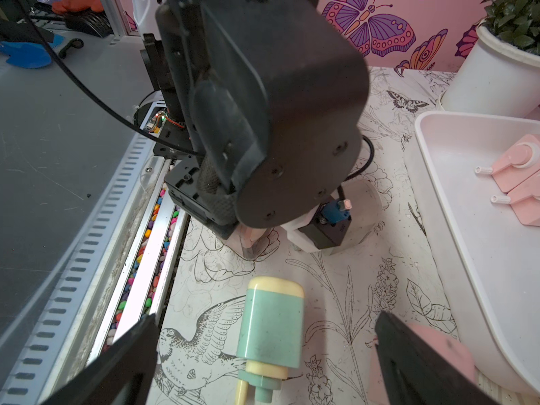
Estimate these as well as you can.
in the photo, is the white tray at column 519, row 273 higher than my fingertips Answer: yes
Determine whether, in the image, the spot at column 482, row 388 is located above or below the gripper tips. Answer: below
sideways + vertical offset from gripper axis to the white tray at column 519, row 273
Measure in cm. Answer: right 33.5 / down 13.1
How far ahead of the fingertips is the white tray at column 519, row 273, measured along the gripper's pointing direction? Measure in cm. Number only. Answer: 17.1
